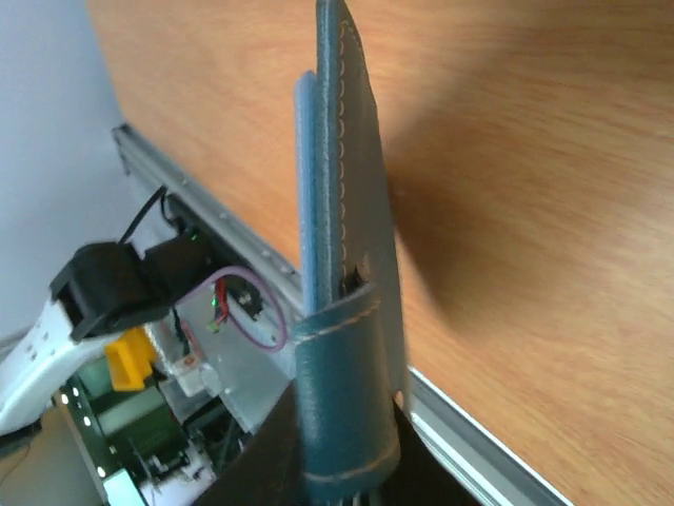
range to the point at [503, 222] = 15.9 centimetres
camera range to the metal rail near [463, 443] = 24.6 centimetres
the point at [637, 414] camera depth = 14.8 centimetres
